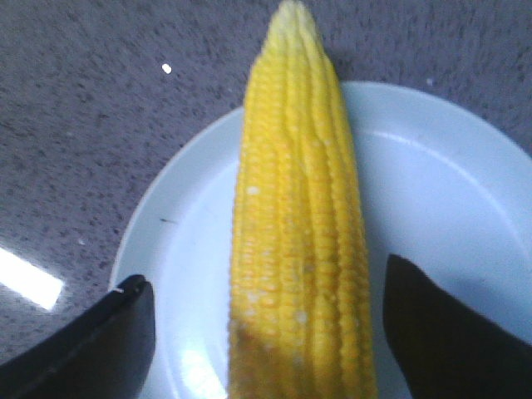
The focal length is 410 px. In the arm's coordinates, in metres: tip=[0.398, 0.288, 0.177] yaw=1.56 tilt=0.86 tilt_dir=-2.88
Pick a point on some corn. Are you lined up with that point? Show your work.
Corn: at (300, 326)
Where the gripper would land if lowered vertically: (285, 309)
Gap right in the image: about 0.004 m
Gap up in the image: about -0.005 m
Image right, in the arm's axes = (cos(yaw), sin(yaw)) = (cos(1.56), sin(1.56)) = (0.011, 1.000)
Image up, in the arm's axes = (-sin(yaw), cos(yaw)) = (-1.000, 0.011)
Move = gap right * image right + gap up * image up = 0.004 * (0.011, 1.000) + (-0.005) * (-1.000, 0.011) = (0.005, 0.004) m
New position = tip + move = (0.398, 0.288) + (0.005, 0.004) = (0.403, 0.292) m
Length of the move = sqrt(0.005^2 + 0.004^2) = 0.006 m
Lined up (within 0.02 m)? 0.006 < 0.02, so yes
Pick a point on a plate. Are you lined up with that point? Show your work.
Plate: at (445, 183)
Where the gripper would land if lowered vertically: (285, 309)
Gap right in the image: about 0.058 m
Gap up in the image: about 0.056 m
Image right, in the arm's axes = (cos(yaw), sin(yaw)) = (cos(1.56), sin(1.56)) = (0.011, 1.000)
Image up, in the arm's axes = (-sin(yaw), cos(yaw)) = (-1.000, 0.011)
Move = gap right * image right + gap up * image up = 0.058 * (0.011, 1.000) + 0.056 * (-1.000, 0.011) = (-0.055, 0.059) m
New position = tip + move = (0.398, 0.288) + (-0.055, 0.059) = (0.343, 0.347) m
Length of the move = sqrt((-0.055)^2 + 0.059^2) = 0.081 m
Lined up (within 0.02 m)? 0.081 >= 0.02, so no
